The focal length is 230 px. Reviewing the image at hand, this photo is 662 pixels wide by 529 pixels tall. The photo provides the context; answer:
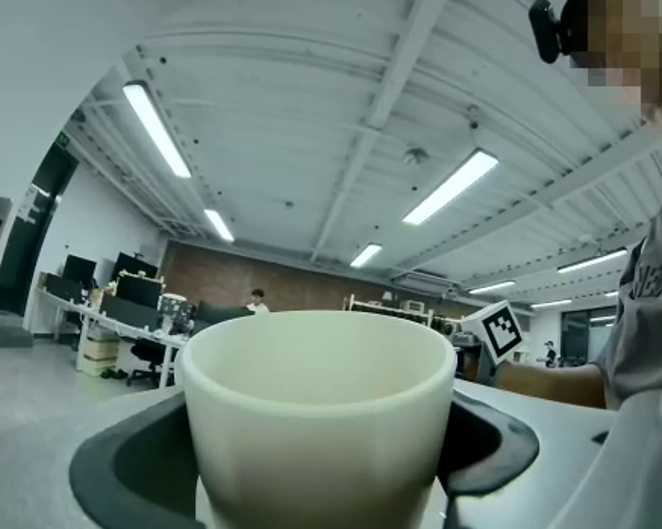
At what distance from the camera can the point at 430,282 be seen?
5406 millimetres

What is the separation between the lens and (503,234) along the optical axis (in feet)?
10.52

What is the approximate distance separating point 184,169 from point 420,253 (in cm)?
440.1

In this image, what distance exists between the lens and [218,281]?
4970 millimetres

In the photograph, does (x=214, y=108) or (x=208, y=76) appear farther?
(x=214, y=108)

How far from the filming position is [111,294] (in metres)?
2.06

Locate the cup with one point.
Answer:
(321,443)

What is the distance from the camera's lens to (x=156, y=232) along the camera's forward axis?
4.70 meters

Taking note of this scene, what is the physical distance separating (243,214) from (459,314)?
5670 mm

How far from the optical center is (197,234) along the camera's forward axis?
15.917 feet

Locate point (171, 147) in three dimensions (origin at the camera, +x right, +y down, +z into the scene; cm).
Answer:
(-143.7, -109.5, 169.1)

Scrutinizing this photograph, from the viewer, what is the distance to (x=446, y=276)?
5519 mm

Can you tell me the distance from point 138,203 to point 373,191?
167.73 inches

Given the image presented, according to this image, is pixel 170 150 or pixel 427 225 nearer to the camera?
pixel 170 150

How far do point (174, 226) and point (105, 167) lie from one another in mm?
2303

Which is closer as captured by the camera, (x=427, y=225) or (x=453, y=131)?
(x=453, y=131)

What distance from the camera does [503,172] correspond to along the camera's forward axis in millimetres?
2044

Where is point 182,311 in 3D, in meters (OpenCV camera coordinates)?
(-1.705, 0.543, 2.294)
